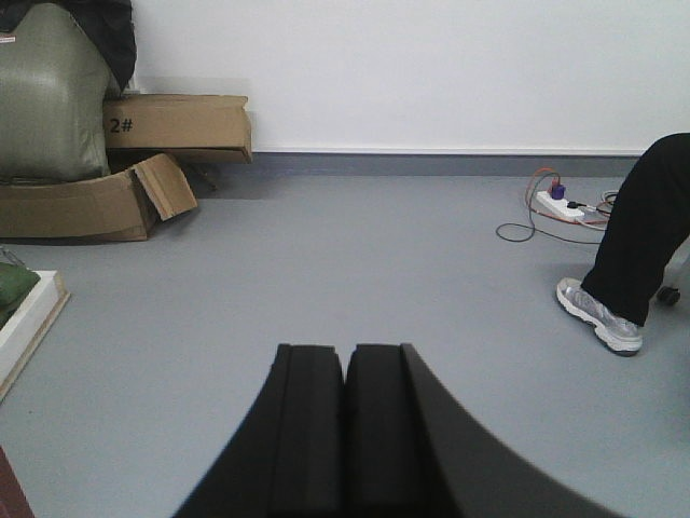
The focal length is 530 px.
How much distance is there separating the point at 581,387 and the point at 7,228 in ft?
6.041

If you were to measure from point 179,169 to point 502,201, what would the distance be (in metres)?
1.303

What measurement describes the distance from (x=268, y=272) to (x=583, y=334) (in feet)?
3.175

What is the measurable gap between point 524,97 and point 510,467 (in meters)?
2.340

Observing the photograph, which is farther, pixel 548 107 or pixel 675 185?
pixel 548 107

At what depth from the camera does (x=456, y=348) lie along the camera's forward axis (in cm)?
146.3

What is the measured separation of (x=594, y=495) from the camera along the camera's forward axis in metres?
1.098

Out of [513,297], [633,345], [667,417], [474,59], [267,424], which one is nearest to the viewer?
[267,424]

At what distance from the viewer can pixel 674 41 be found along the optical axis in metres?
2.089

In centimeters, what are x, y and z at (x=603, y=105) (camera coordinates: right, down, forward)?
(107.6, -56.5, 224.1)

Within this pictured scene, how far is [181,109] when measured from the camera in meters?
1.979

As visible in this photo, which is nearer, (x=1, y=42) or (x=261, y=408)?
(x=261, y=408)

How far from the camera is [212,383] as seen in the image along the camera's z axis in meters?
1.332

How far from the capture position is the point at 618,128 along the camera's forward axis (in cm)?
230.8

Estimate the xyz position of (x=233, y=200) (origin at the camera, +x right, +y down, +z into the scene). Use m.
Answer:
(-0.456, -0.166, 2.185)

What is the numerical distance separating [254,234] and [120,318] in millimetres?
574

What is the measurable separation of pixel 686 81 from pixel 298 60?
62.01 inches

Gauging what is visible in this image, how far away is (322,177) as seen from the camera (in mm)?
2380

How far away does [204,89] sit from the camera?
2.188m

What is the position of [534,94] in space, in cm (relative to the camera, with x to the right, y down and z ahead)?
(77.9, -60.3, 221.0)

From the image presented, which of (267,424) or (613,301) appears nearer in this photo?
(267,424)

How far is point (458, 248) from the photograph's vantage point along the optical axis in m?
1.900

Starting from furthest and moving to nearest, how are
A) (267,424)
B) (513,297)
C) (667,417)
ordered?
(513,297)
(667,417)
(267,424)
